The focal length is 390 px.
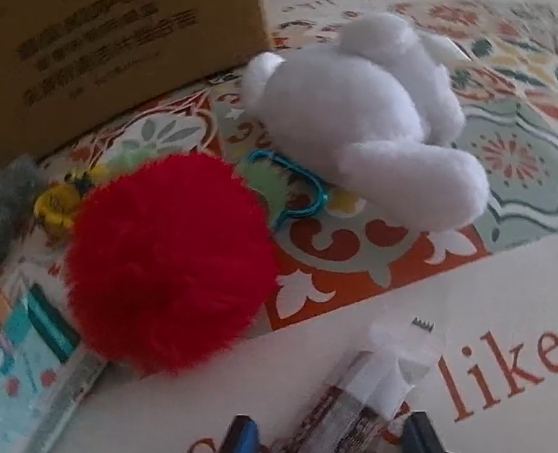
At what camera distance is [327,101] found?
0.15m

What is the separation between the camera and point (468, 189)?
125mm

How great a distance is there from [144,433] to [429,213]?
0.13 meters

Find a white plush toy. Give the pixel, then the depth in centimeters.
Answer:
(387, 102), 14.3 centimeters

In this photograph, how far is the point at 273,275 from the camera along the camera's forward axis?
14.0 cm

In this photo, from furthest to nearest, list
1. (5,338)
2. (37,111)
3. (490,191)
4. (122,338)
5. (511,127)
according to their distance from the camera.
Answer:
(37,111) > (511,127) > (490,191) > (5,338) > (122,338)

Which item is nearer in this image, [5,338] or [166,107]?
[5,338]

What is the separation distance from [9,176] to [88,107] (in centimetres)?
7.5

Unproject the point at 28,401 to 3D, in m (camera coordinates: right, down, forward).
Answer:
(-0.099, 0.058, 0.118)

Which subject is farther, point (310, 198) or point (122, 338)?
point (310, 198)

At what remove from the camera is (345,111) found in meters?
0.15

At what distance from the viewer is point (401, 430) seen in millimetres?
109

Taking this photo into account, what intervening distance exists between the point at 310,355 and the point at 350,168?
0.231ft

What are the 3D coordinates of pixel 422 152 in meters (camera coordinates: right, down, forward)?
(0.049, -0.028, 0.132)

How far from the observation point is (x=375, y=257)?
0.15m

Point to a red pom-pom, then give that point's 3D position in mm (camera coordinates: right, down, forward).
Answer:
(171,261), at (-32, 9, 115)

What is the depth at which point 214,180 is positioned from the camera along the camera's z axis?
13.3 centimetres

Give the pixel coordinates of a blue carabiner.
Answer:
(292,184)

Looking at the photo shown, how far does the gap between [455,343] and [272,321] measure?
0.07 m

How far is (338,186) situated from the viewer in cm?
17.0
